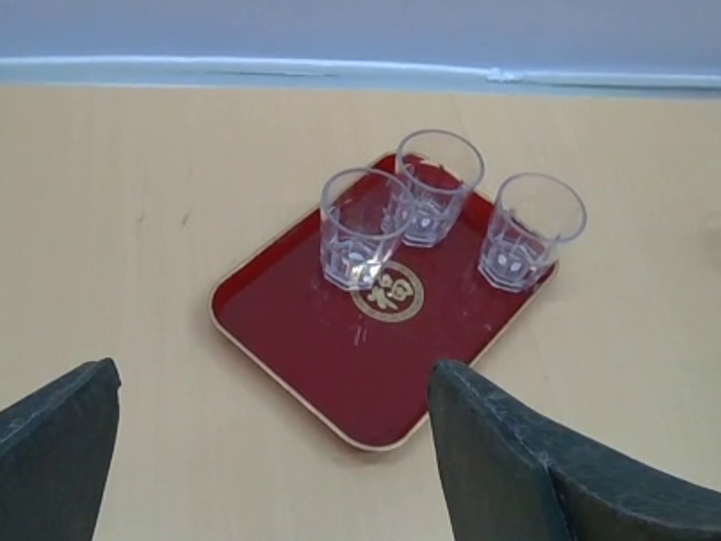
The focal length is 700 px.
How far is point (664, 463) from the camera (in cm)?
45.9
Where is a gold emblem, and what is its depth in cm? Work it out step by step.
Location: (392, 301)
Opposite edges: (377, 280), (411, 317)
Apparent size = √((411 − 377)² + (317 − 280)²) = 50 px
Physical size ≈ 3.7 cm
Distance from the camera = focal length × physical size ÷ apparent size = 700 × 3.7 ÷ 50 = 51.8 cm
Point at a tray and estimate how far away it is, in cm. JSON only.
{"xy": [356, 355], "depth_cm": 47.9}
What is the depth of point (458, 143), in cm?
51.1
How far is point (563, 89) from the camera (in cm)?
68.5
